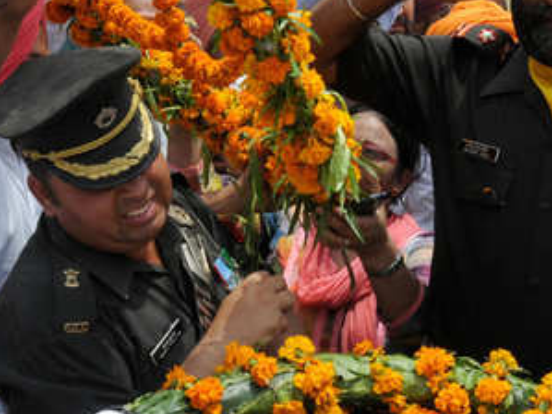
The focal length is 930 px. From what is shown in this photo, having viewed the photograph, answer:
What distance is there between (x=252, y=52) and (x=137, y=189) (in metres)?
0.45

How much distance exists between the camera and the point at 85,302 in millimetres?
2241

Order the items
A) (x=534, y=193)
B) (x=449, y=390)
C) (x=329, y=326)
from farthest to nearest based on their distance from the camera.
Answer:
(x=329, y=326)
(x=534, y=193)
(x=449, y=390)

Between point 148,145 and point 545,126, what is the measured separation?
1.09m

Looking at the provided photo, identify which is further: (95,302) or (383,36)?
(383,36)

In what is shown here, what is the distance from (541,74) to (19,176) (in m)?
1.61

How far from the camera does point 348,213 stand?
7.85ft

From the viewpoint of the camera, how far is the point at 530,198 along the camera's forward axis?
2559 mm

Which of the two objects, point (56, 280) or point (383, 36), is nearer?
point (56, 280)

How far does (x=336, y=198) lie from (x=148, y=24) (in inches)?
41.2

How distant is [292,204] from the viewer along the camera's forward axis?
7.97 ft

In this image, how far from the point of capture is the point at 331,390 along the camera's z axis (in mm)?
2067

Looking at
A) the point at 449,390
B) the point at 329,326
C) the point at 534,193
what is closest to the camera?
the point at 449,390

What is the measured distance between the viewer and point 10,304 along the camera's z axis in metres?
2.25

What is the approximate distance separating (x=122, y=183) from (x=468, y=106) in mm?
1027

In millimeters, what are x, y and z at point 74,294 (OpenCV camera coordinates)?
(-488, 212, 2238)

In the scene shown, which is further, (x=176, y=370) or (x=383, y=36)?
(x=383, y=36)

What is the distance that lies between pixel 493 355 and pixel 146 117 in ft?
3.49

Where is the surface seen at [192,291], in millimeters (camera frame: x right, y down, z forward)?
(-227, 228, 2522)

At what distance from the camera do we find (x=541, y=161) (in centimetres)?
255

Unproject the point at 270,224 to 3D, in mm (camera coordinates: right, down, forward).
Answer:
(-22, 66, 3509)

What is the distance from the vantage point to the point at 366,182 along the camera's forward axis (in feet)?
8.84

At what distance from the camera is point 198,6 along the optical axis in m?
5.16
